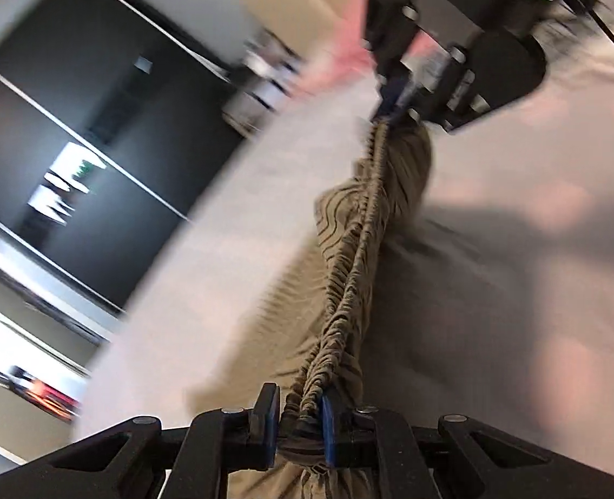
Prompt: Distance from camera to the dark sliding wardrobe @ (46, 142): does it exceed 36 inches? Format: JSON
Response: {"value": true}

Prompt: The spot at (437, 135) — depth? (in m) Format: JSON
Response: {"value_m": 0.569}

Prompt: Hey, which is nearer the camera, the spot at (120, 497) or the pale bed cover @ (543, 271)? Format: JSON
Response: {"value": "spot at (120, 497)"}

